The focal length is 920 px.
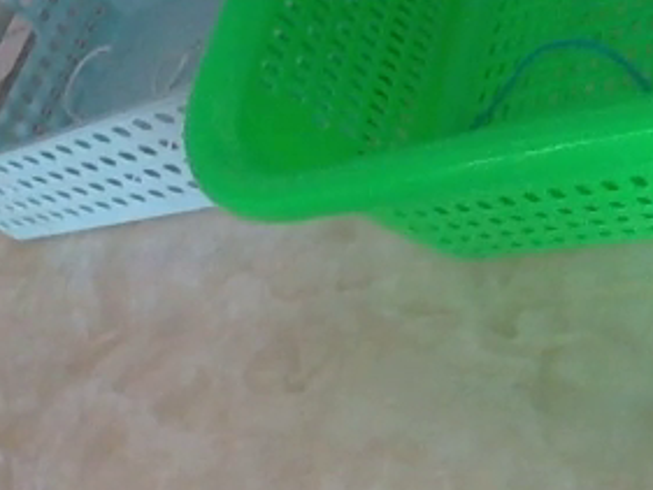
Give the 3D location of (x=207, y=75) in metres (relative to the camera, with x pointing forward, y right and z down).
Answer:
(0.313, -0.041, -0.058)

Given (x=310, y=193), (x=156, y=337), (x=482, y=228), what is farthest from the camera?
(x=156, y=337)

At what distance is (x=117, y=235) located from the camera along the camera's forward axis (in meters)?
0.49

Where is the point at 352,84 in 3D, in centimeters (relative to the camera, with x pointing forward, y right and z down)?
(34.4, 0.9, -6.0)

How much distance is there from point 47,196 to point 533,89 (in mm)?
260

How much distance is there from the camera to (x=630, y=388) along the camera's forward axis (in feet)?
0.88

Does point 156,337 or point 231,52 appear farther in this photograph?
point 156,337

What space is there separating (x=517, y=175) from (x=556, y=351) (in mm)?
96

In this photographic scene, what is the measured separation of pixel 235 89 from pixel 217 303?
0.416 feet

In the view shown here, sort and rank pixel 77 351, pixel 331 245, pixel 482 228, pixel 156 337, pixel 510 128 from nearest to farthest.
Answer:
pixel 510 128, pixel 482 228, pixel 331 245, pixel 156 337, pixel 77 351

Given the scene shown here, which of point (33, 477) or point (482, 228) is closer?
point (482, 228)

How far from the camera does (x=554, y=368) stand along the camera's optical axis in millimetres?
286

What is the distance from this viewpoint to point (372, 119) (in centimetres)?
34.7

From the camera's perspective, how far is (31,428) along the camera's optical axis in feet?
1.46

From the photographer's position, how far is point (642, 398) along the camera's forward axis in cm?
26.4

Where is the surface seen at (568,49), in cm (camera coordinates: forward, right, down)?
(34.6, 8.8, -7.2)

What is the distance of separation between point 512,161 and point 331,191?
0.171 feet

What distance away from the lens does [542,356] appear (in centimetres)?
29.1

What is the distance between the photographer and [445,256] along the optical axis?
0.34 m

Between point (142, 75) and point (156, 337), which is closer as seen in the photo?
point (156, 337)

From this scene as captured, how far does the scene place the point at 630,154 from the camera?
19.2 centimetres

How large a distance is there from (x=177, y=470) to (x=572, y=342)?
16.8 centimetres

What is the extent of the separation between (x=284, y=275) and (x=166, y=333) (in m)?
0.07
